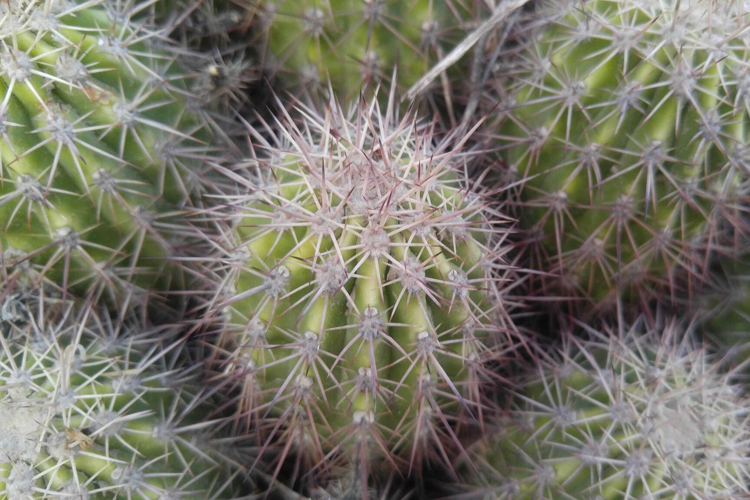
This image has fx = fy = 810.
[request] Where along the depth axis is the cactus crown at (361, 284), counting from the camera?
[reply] The distance from the camera to the cactus crown at (361, 284) comes out to 169 mm.
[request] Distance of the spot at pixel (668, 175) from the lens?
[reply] From where the picture was taken, the spot at pixel (668, 175) is about 200 mm away.
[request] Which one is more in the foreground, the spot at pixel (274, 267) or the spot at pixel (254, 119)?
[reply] Looking at the spot at pixel (274, 267) and the spot at pixel (254, 119), the camera sits closer to the spot at pixel (274, 267).
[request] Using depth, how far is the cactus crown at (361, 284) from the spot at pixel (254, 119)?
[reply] The direct distance between the cactus crown at (361, 284) and the spot at pixel (254, 119) works out to 85 mm.
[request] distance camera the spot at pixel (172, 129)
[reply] Measured from the camera, the spot at pixel (172, 129) is 200 mm away.
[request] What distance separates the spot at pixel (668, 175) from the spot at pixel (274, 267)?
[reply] The distance from the spot at pixel (668, 175) to the spot at pixel (274, 267) is 98 mm.
